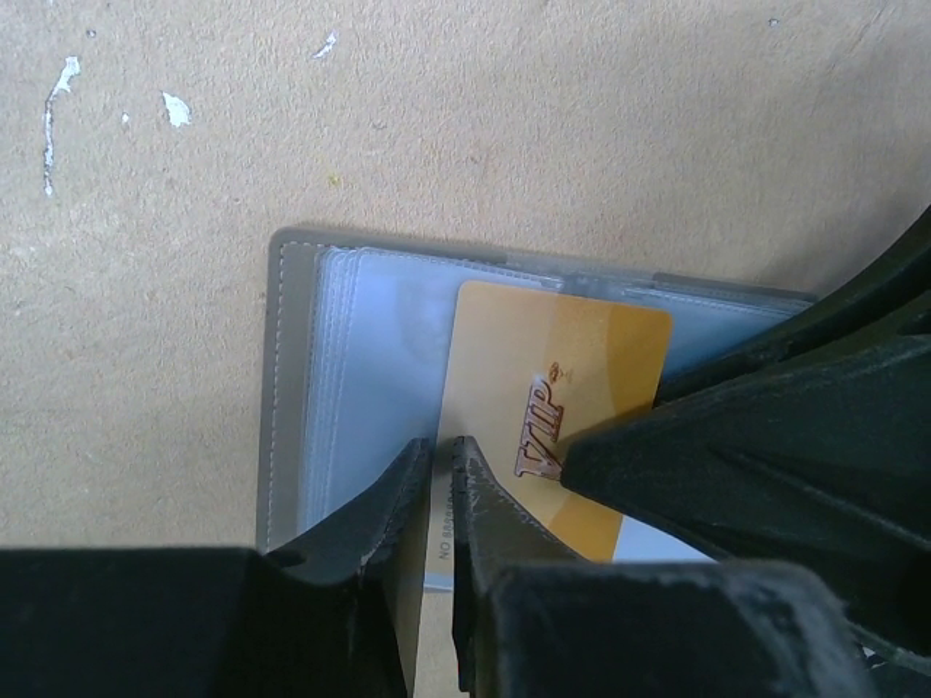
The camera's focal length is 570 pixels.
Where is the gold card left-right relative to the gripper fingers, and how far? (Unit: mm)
28 millimetres to the right
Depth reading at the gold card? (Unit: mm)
149 millimetres
